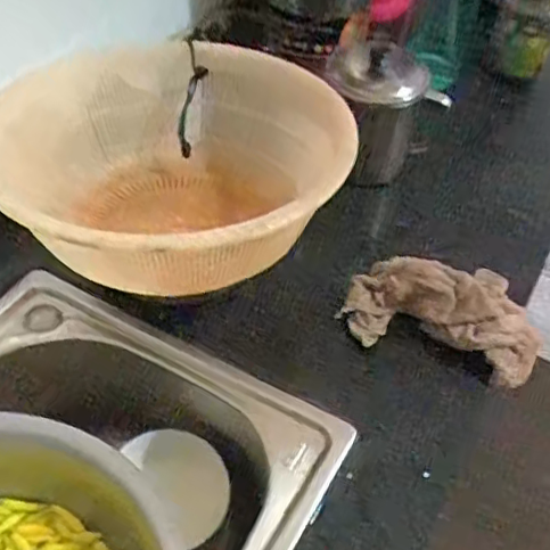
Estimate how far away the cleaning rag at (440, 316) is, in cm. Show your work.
Opposite edges: (347, 288), (539, 344)
True size ≈ 19.3 cm
Size in pixels = √((539 - 347)² + (344 - 288)²) = 200 px
Focal length ≈ 670 px
Depth = focal length · true size / size in pixels = 670 · 19.3 / 200 = 64.7 cm
